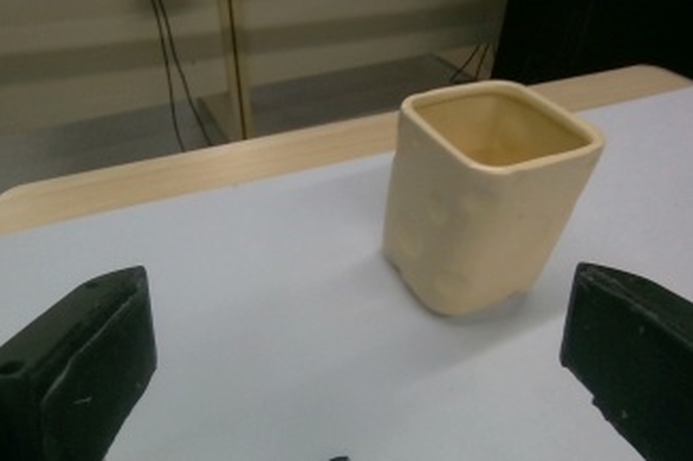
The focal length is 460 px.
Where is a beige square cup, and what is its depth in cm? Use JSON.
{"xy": [485, 228], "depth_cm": 22.4}
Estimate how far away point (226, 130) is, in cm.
161.2
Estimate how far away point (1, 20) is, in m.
1.083
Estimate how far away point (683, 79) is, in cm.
57.9
